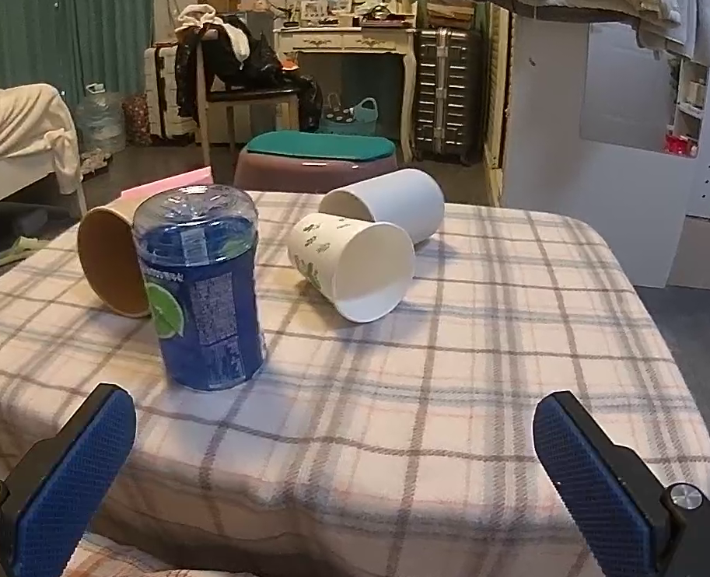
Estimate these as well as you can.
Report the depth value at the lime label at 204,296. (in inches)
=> Approx. 9.6 in
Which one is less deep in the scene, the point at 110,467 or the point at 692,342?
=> The point at 110,467
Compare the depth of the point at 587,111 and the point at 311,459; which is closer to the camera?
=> The point at 311,459
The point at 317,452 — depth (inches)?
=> Approx. 9.4 in
